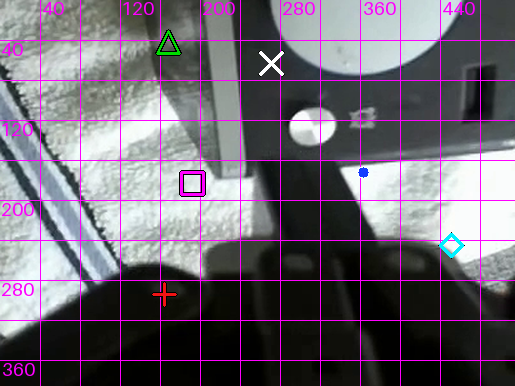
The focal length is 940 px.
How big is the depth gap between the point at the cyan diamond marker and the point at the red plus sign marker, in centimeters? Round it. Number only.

20

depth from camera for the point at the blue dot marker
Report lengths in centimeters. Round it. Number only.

29

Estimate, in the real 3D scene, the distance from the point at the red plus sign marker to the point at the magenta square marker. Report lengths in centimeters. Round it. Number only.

18

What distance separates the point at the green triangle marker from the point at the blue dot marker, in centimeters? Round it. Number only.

9

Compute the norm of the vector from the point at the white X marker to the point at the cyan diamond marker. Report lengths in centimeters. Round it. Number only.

14

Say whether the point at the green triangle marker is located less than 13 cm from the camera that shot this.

No.

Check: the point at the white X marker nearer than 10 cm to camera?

No.

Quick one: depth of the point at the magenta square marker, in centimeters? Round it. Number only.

30

